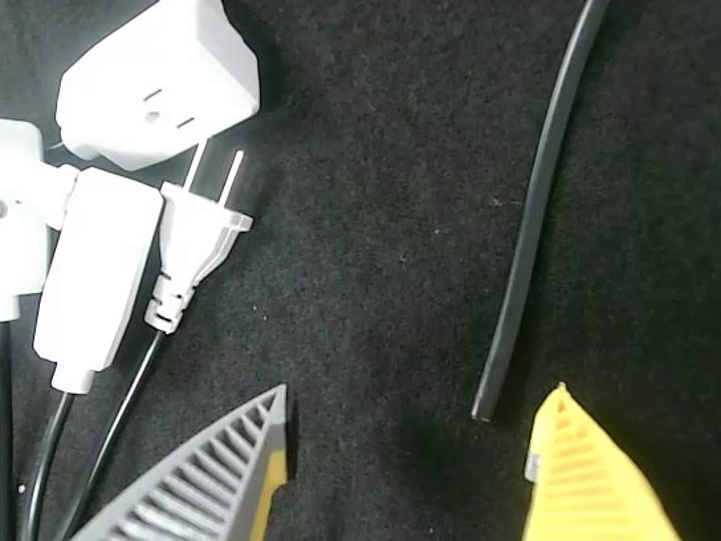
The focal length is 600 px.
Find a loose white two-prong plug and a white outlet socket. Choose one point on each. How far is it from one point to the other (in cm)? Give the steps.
Loose white two-prong plug: pixel (194, 238), depth ≈ 16.2 cm
White outlet socket: pixel (161, 82), depth ≈ 15.4 cm
Offset in the image plane ≈ 3.9 cm
Depth offset = 16.2 − 15.4 = 0.8 cm
Distance = √(offset in the image plane² + depth offset²) = √(3.9² + 0.8²) = 4.0 cm
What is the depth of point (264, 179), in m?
0.169
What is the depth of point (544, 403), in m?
0.133
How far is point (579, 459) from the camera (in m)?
0.110
